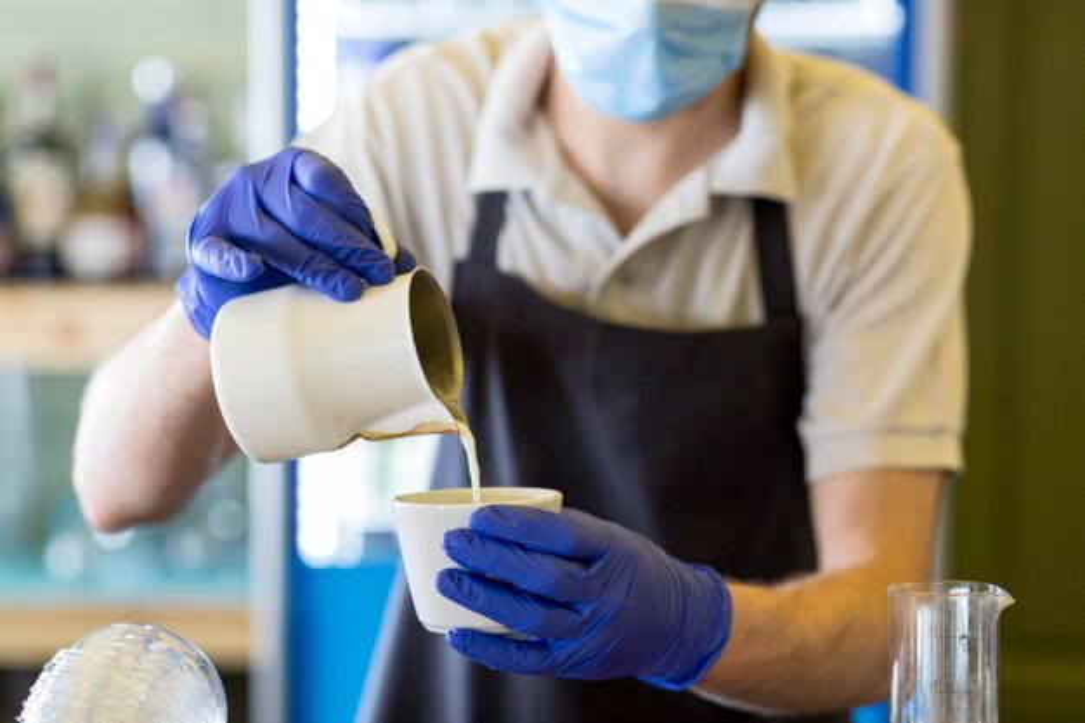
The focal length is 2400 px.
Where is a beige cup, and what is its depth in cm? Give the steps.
Pixel: (335, 366)
Endpoints: (214, 382), (460, 351)
Size in the image = √((460 − 214)² + (382 − 351)²) = 248 px
Real size ≈ 13.9 cm
Depth = focal length × real size / size in the image = 2400 × 13.9 / 248 = 134.5 cm
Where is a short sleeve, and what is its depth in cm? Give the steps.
Pixel: (896, 335)
Endpoints: (865, 467), (938, 158)
Size in the image = √((938 − 865)² + (467 − 158)²) = 318 px
Real size ≈ 22.5 cm
Depth = focal length × real size / size in the image = 2400 × 22.5 / 318 = 169.8 cm
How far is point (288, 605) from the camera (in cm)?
248.2
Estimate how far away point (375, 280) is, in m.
1.365
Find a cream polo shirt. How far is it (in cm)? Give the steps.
Pixel: (706, 226)
Endpoints: (347, 106), (961, 314)
Size in the image = √((961 − 347)² + (314 − 106)²) = 648 px
Real size ≈ 46.6 cm
Depth = focal length × real size / size in the image = 2400 × 46.6 / 648 = 172.6 cm
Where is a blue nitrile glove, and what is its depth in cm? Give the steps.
Pixel: (583, 599)
Endpoints: (444, 571), (728, 637)
Size in the image = √((728 − 444)² + (637 − 571)²) = 292 px
Real size ≈ 16.6 cm
Depth = focal length × real size / size in the image = 2400 × 16.6 / 292 = 136.4 cm
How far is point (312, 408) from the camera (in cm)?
134.5
